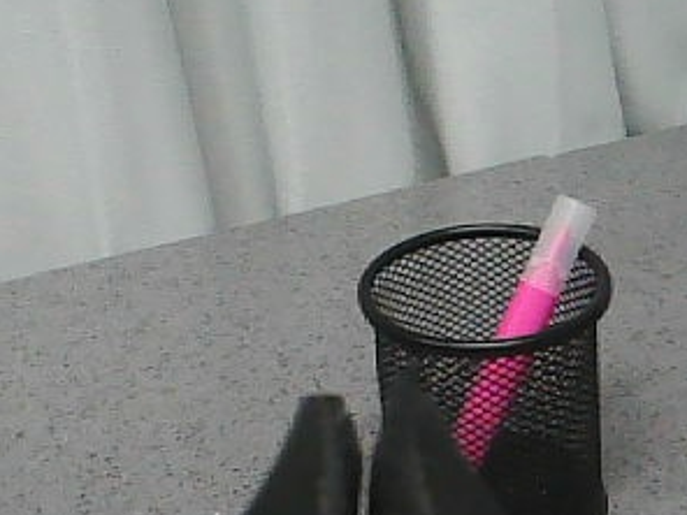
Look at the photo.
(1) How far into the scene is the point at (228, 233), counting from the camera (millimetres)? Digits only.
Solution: 690
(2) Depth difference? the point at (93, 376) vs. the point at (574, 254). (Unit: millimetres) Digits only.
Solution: 148
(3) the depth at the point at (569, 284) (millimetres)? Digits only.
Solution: 429
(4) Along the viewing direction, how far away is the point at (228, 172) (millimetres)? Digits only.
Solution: 699
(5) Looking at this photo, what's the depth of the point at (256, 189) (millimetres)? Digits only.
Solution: 708
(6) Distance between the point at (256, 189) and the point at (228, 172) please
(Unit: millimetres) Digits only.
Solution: 21
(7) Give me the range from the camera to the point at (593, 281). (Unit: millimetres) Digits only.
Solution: 415
